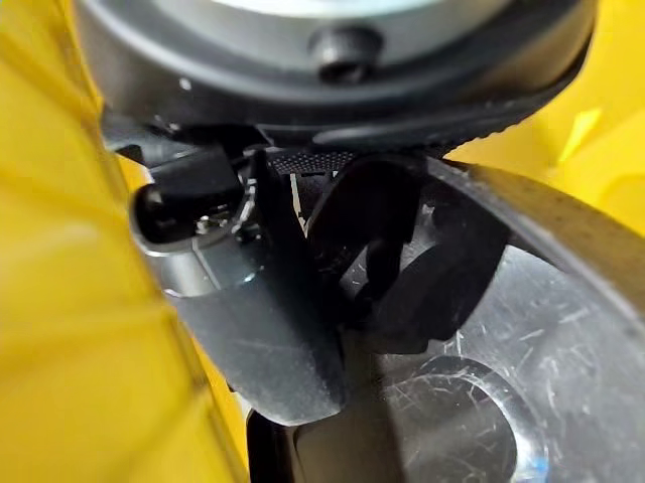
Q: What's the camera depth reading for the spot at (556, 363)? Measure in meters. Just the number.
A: 0.085
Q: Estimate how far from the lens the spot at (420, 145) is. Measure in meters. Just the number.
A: 0.069
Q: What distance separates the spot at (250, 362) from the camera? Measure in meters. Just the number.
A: 0.074
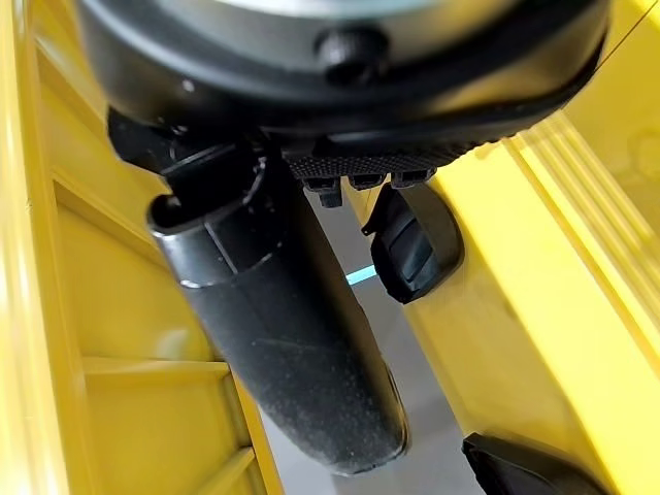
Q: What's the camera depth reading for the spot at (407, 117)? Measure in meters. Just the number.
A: 0.055
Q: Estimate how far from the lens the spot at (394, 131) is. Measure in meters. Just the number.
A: 0.058
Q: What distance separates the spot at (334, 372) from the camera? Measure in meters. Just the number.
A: 0.082
